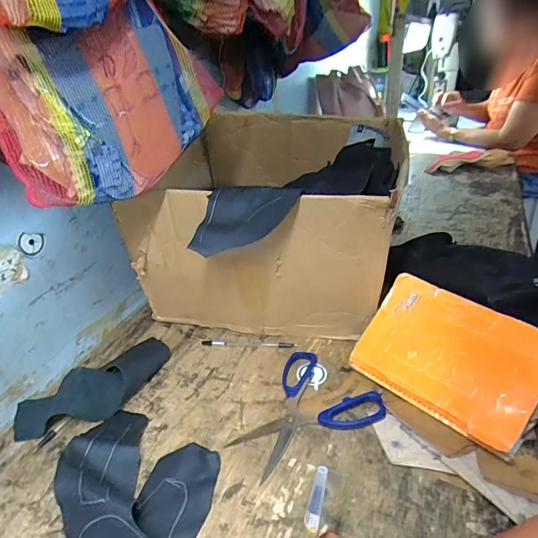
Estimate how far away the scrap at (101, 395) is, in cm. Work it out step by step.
Endpoints: (13, 422), (169, 359)
Real size ≈ 22.4 cm
Apparent size = sqrt((169 - 13)^2 + (422 - 359)^2) = 168 px
Focal length ≈ 400 px
Distance from the camera = focal length * real size / apparent size = 400 * 22.4 / 168 = 53.3 cm
